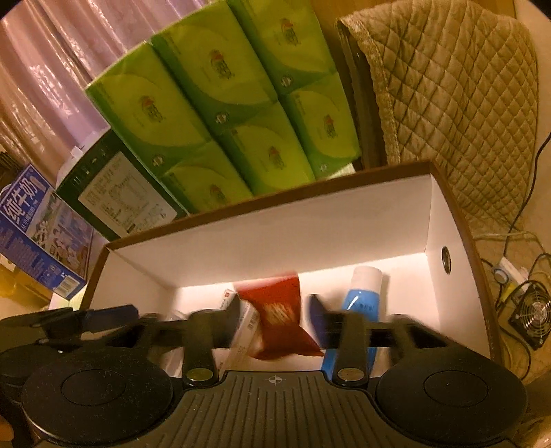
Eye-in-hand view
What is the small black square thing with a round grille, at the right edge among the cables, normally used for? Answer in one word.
Cooling

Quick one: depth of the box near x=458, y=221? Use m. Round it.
about 0.12 m

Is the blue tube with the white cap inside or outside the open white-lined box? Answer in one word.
Inside

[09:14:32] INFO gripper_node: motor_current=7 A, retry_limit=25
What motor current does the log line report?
7 A

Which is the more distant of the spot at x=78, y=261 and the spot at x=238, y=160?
the spot at x=78, y=261

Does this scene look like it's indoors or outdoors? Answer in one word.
Indoors

